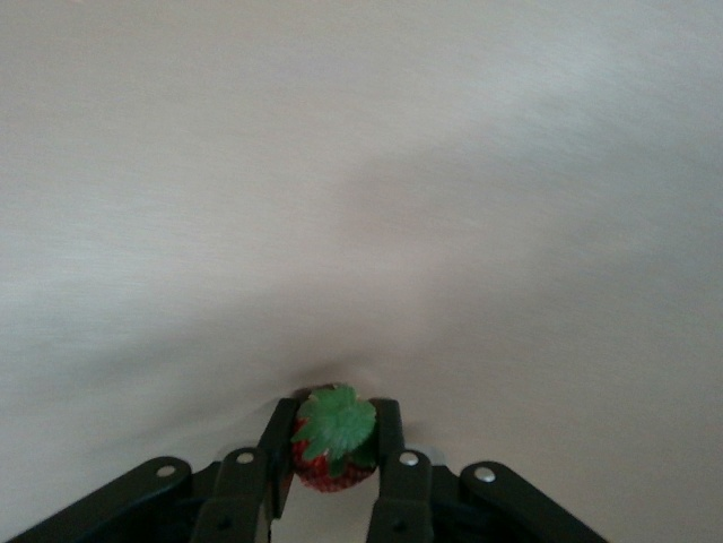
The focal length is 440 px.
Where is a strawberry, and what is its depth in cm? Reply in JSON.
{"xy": [332, 444], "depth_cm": 13.0}
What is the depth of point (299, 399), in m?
0.157
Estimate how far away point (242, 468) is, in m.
0.112
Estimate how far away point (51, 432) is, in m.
0.160
